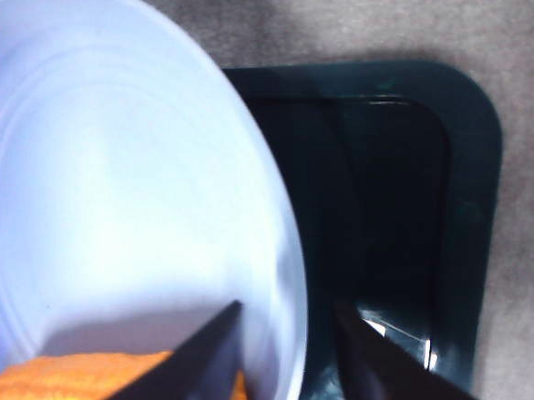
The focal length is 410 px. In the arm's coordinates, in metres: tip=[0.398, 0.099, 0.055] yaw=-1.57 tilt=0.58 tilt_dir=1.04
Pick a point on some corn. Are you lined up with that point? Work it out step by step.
Corn: pixel (79, 394)
Going straight down, the gripper lands at: (289, 312)
Error right in the picture ≈ -0.062 m
Error up in the picture ≈ -0.031 m
Picture right, in the arm's axes = (cos(yaw), sin(yaw)) = (cos(-1.57), sin(-1.57)) = (0.001, -1.000)
Picture up, in the arm's axes = (-sin(yaw), cos(yaw)) = (1.000, 0.001)
Move = error right × picture right + error up × picture up = -0.062 × (0.001, -1.000) + (-0.031) × (1.000, 0.001) = (-0.031, 0.062) m
Target = tip + move = (0.398, 0.099) + (-0.031, 0.062) = (0.367, 0.161) m
Length of the move = √((-0.031)² + 0.062²) = 0.069 m
Lined up (within 0.02 m)? 0.069 ≥ 0.02, so no
